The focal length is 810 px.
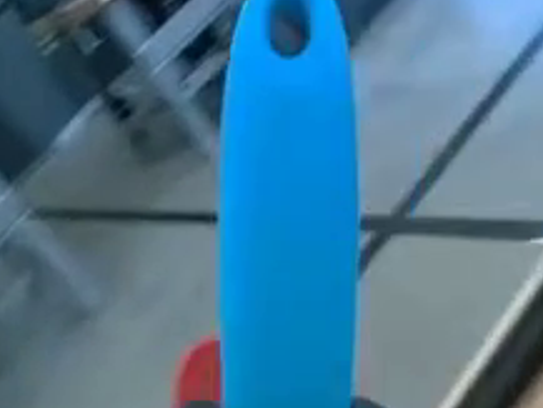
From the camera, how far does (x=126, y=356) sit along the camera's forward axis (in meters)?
2.756

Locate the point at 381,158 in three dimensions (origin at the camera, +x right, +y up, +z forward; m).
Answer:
(0.369, 0.146, 2.835)

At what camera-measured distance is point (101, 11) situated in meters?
3.646

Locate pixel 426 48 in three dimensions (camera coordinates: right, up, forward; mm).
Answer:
(613, 610, 3388)

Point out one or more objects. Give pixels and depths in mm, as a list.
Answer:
- blue handle (284, 216): 91 mm

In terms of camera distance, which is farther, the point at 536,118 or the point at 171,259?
the point at 171,259

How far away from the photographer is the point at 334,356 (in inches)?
3.64

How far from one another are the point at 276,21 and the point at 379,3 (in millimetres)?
4122

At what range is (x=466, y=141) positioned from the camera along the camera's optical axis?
2.671 m

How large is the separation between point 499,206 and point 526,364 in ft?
6.212

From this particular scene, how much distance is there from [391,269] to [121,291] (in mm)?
1300

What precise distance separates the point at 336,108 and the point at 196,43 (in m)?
4.164

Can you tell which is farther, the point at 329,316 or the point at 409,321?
the point at 409,321

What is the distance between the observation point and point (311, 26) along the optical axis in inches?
3.72

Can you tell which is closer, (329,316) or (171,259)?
(329,316)

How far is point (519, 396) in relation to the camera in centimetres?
44.8

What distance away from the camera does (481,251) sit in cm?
217.7

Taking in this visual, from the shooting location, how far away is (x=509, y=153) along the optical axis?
2463 mm
